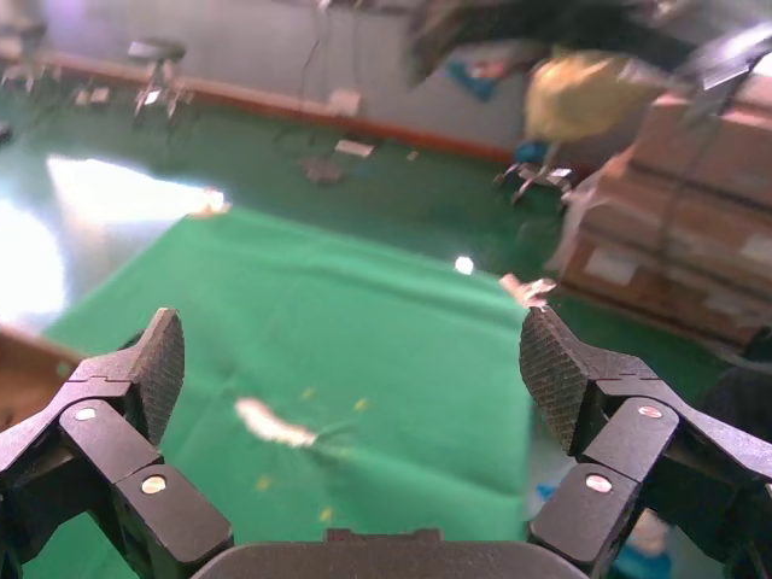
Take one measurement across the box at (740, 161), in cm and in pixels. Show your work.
Actual span ~ 27.8 cm
Opposite edges: (728, 198), (757, 111)
Span in pixels = sqrt((757 - 728)**2 + (198 - 111)**2) = 92 px
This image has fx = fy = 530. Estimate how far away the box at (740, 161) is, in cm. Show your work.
Depth = focal length * actual span / span in pixels = 530 * 27.8 / 92 = 160.2 cm
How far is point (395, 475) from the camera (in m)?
0.54
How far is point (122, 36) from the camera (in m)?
3.82
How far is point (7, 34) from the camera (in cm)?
392.9
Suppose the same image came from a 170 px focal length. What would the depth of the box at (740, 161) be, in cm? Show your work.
Depth = focal length * actual span / span in pixels = 170 * 27.8 / 92 = 51.4 cm
